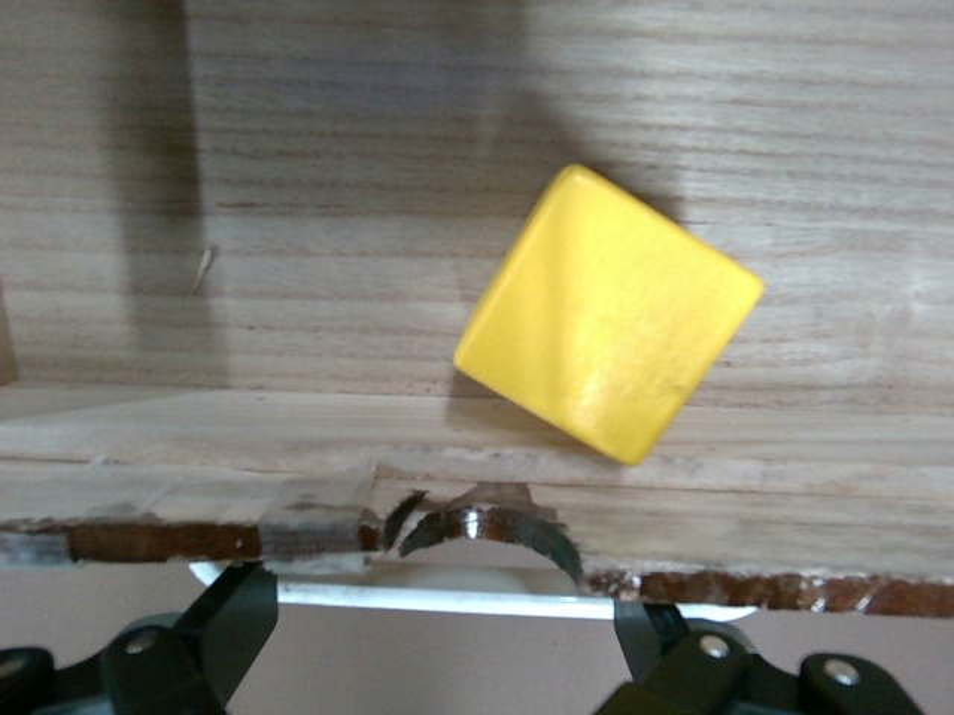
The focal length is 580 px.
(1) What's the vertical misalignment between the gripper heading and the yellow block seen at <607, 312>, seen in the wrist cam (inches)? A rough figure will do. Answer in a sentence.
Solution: The up/down offset of the yellow block seen at <607, 312> from the tool axis, in the gripper frame, is 3 inches up.
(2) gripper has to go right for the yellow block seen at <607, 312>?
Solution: Yes.
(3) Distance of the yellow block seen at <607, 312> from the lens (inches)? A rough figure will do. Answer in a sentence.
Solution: The yellow block seen at <607, 312> lies at roughly 5 inches from the camera.
